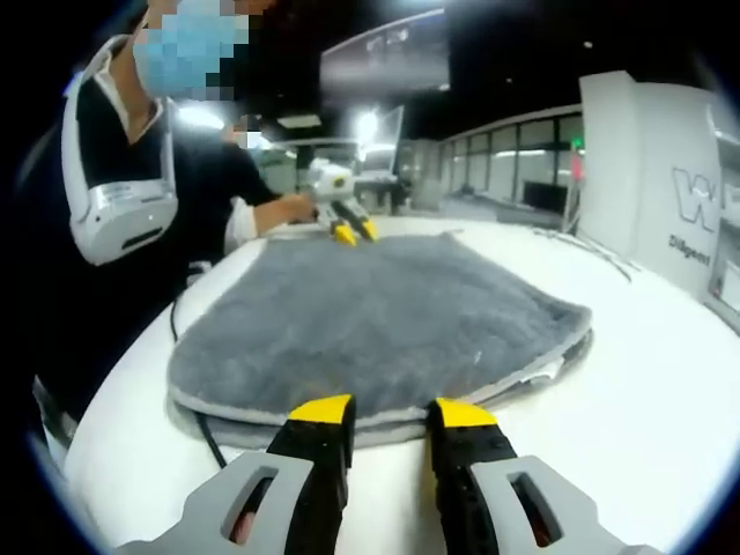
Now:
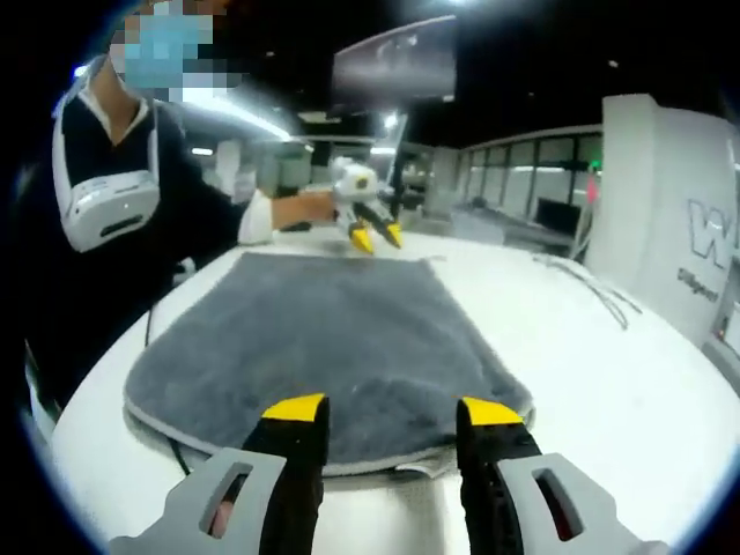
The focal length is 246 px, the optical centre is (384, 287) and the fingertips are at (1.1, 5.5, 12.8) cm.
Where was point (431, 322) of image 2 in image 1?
[479, 275]
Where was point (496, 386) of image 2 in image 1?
[555, 313]
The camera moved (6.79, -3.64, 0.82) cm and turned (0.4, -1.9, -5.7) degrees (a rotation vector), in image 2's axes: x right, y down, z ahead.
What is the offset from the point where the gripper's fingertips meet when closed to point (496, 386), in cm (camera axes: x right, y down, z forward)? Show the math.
In image 1: (555, 313)
Lens distortion: too large to triangulate
Depth ≈ 17.0 cm
Right of the camera ≈ 8.9 cm
Down from the camera ≈ 7.9 cm
Offset = (right, down, depth) - fingertips = (8.9, 7.9, 17.0) - (1.1, 5.5, 12.8) = (7.8, 2.4, 4.2) cm
Between the fingers? no
